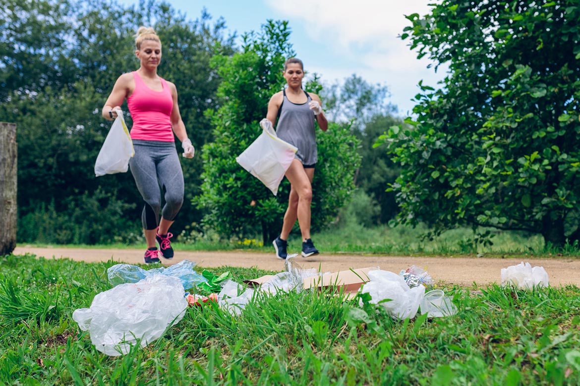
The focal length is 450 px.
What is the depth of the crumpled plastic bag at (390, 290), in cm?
229.3
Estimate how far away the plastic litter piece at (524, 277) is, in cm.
267.4
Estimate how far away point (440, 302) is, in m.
2.35
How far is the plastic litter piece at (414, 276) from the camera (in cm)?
301.0
